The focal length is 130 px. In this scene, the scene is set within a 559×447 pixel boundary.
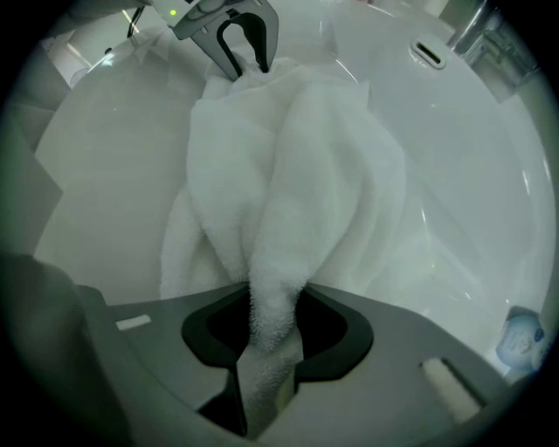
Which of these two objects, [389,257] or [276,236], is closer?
[276,236]

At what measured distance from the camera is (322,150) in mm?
98

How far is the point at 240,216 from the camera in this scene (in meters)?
0.090

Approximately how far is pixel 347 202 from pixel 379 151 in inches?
2.98

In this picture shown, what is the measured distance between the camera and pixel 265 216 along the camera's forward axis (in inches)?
3.50

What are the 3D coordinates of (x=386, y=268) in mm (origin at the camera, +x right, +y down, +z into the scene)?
(113, 53, 111)

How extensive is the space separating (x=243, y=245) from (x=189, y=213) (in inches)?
1.87

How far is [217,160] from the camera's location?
0.301 ft

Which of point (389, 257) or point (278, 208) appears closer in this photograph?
point (278, 208)

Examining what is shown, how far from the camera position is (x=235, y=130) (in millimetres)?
96

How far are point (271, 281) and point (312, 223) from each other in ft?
0.159

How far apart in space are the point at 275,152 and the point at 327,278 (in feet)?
0.355

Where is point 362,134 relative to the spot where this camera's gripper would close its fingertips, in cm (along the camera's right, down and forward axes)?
(9.1, -13.9, 0.1)

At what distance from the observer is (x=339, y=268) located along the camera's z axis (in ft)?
0.320

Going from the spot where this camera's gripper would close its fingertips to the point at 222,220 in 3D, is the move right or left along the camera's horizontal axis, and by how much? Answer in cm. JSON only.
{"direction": "left", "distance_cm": 3.4}

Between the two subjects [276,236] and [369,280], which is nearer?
[276,236]

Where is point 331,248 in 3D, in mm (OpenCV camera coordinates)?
(40, 23, 97)

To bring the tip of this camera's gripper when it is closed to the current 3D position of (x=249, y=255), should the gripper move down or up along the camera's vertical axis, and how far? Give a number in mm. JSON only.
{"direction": "up", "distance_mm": 26}

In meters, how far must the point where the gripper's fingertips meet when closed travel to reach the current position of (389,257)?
0.122

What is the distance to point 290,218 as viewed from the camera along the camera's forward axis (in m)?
0.088

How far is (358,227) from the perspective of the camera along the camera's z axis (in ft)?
0.336

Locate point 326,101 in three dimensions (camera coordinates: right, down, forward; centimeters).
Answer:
(4.7, -11.9, 10.3)

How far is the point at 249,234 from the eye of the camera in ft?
0.300

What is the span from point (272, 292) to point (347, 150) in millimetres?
130

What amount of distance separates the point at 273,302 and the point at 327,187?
0.295ft
